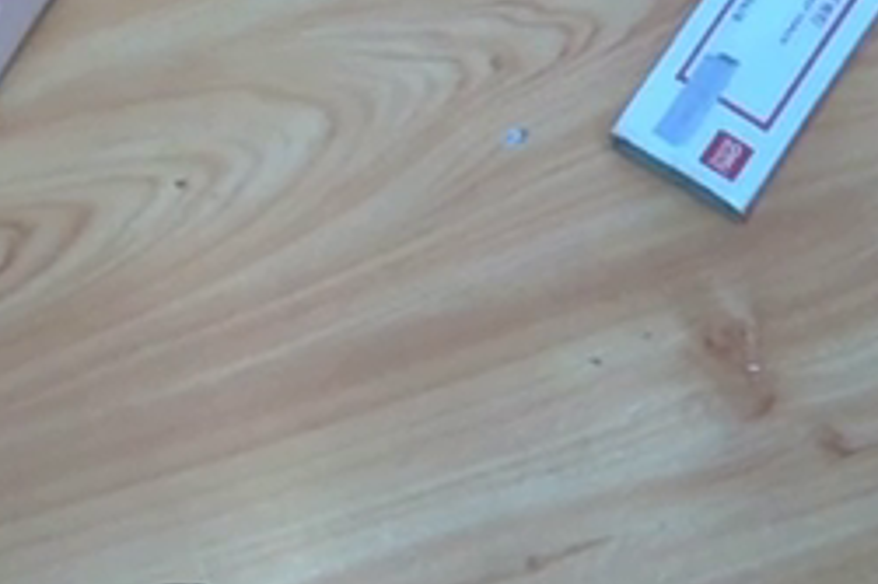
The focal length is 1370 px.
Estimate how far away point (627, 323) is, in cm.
33.4
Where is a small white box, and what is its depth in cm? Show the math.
Position in the image: (788, 12)
Opposite edges: (685, 18), (817, 105)
Apparent size = sqrt((817 - 685)^2 + (105 - 18)^2) = 158 px
Physical size: about 3.9 cm
Depth = focal length * physical size / apparent size = 1370 * 3.9 / 158 = 33.8 cm
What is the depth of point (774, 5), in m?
0.331
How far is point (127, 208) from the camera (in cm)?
35.2
